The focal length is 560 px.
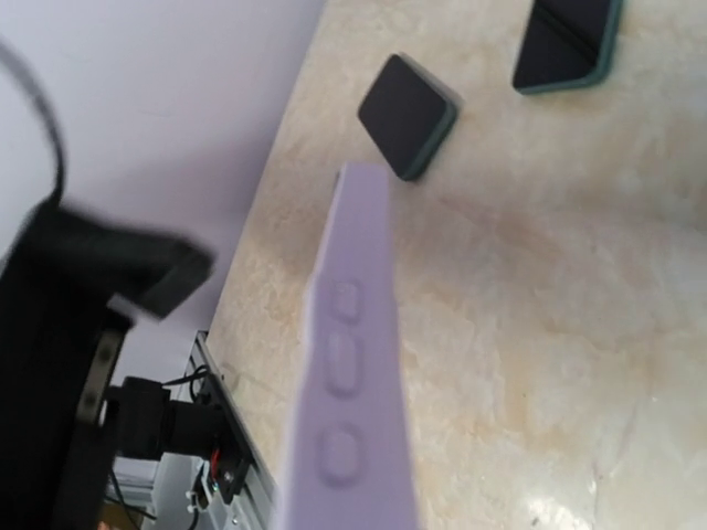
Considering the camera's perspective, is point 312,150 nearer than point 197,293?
Yes

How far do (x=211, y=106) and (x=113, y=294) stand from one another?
1.954ft

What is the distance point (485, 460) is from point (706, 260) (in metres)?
0.16

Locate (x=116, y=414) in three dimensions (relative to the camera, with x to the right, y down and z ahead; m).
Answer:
(-0.240, 0.155, 0.549)

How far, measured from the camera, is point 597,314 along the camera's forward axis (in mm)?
265

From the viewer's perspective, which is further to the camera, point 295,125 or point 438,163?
point 295,125

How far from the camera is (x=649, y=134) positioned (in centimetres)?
26.2

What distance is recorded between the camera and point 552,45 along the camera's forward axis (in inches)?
12.75

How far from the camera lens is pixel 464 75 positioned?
0.41 meters

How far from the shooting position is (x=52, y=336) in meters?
0.20

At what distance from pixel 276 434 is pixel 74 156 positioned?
45.8cm

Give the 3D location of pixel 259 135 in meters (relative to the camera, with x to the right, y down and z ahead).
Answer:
(-0.127, -0.185, 0.787)

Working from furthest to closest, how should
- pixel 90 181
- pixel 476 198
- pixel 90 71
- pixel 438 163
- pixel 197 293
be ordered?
pixel 197 293
pixel 90 181
pixel 90 71
pixel 438 163
pixel 476 198

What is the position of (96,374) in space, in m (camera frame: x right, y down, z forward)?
(-0.102, 0.044, 0.214)

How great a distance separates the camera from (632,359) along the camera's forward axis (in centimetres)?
24.2

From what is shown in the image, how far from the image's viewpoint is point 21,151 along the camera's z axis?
0.67 m

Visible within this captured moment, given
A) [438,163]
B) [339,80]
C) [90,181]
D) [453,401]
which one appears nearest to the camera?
[453,401]

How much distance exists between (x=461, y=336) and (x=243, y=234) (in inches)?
19.06

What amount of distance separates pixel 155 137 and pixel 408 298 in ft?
1.60

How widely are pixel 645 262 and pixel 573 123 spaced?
0.10 m

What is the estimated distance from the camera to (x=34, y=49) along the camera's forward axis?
0.63 metres

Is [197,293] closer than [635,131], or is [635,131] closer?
[635,131]

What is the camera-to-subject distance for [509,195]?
34.1 cm
